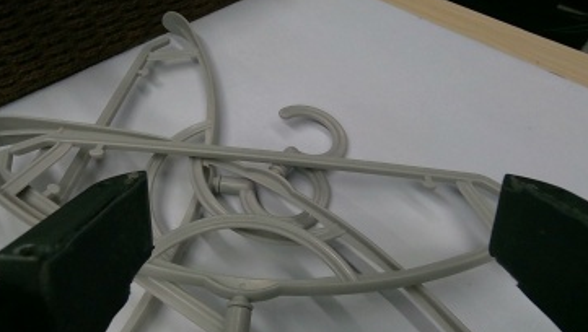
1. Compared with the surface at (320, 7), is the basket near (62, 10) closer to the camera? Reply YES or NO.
YES.
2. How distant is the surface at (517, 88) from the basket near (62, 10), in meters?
0.423
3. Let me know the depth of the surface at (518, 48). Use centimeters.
40.9
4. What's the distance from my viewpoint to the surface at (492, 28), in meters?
0.434
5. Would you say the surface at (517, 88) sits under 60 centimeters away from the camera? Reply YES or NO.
YES.
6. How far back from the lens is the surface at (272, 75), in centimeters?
34.7
